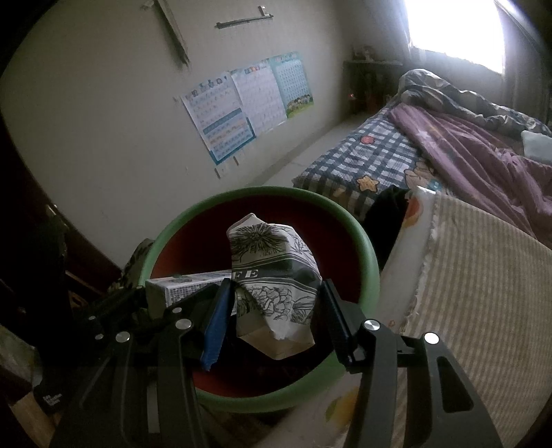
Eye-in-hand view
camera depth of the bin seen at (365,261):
14.9 centimetres
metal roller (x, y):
Not visible
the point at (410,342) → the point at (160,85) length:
141.1 centimetres
